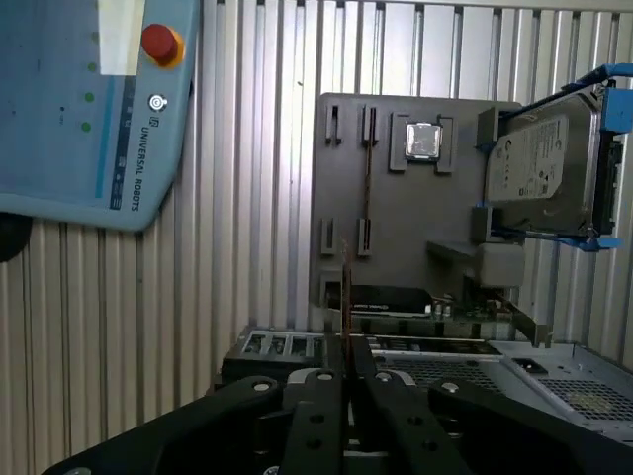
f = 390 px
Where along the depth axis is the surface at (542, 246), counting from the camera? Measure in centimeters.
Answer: The camera is 40.8cm from the surface at (542, 246).
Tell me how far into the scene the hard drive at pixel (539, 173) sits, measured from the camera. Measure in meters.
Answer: About 0.299m.
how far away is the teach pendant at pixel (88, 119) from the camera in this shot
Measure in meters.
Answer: It's 0.365m away.
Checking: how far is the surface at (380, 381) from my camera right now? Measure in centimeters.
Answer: Approximately 11.6cm.
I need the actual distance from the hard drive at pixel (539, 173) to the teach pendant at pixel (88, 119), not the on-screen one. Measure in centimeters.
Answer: Just about 39.8cm.
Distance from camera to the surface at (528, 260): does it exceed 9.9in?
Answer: Yep
